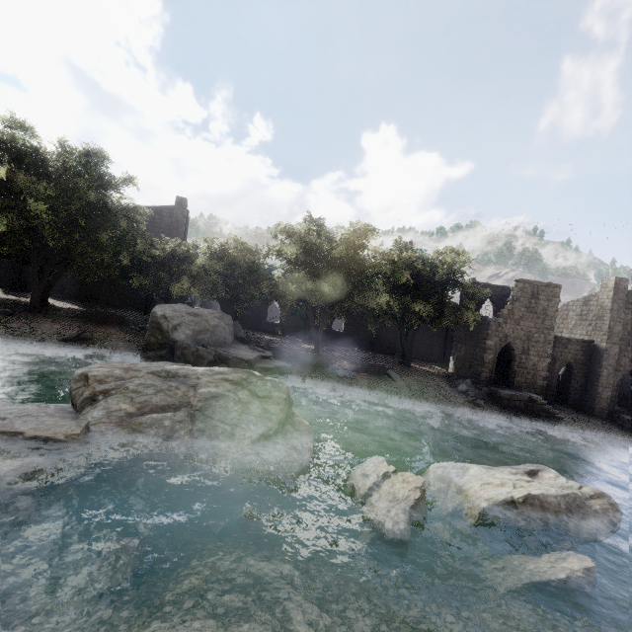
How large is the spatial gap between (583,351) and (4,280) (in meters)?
56.9

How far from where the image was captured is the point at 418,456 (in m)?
15.9

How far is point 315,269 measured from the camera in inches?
965

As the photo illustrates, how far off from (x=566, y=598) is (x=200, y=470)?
10.5 metres

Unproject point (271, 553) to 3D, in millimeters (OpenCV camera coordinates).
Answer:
(-1140, 6024, 8016)

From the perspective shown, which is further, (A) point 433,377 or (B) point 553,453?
(A) point 433,377

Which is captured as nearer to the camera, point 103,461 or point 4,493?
point 4,493

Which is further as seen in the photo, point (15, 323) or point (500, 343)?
point (500, 343)

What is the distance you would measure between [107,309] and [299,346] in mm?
18520

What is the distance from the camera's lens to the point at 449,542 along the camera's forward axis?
9.83 meters

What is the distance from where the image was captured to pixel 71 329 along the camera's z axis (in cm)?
2044

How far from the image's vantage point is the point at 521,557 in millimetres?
9109

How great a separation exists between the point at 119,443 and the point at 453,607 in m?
9.87

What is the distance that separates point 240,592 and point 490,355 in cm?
2733

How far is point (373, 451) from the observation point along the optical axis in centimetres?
1564

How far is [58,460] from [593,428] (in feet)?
115

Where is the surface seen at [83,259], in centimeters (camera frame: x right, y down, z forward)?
(-1794, -438, 2438)

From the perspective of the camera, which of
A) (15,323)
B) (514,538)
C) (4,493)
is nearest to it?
(4,493)

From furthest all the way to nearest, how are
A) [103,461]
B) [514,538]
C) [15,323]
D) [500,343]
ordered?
[500,343] → [15,323] → [514,538] → [103,461]

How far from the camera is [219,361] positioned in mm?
19625

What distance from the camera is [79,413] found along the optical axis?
10.1 metres

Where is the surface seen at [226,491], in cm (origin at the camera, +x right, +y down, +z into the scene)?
(-279, 547, 986)

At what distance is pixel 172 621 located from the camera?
5926mm
